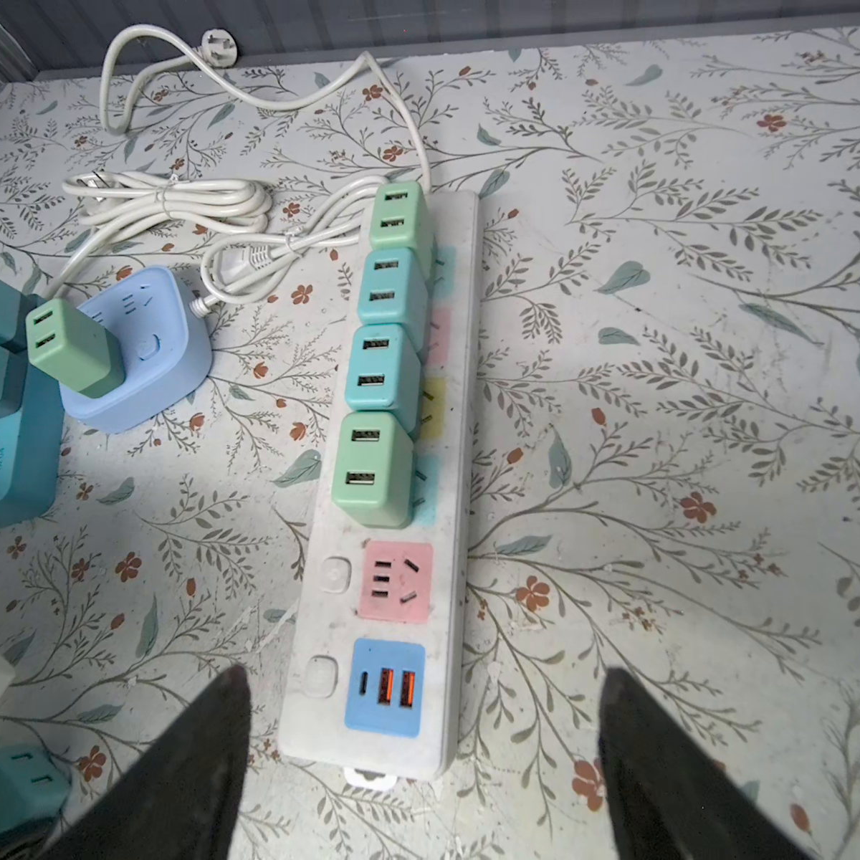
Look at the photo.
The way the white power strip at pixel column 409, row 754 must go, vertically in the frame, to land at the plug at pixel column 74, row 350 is up.
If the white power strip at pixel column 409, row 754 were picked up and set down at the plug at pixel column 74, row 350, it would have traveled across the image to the left.
